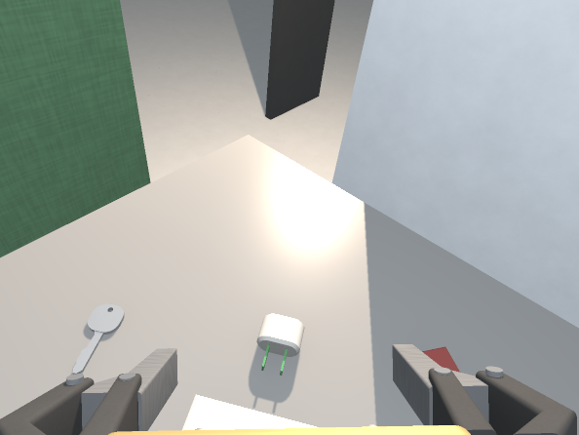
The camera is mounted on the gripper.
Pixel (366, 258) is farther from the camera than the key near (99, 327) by 80 mm.
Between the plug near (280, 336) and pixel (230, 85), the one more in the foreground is the plug near (280, 336).
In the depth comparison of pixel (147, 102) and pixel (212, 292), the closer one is pixel (212, 292).
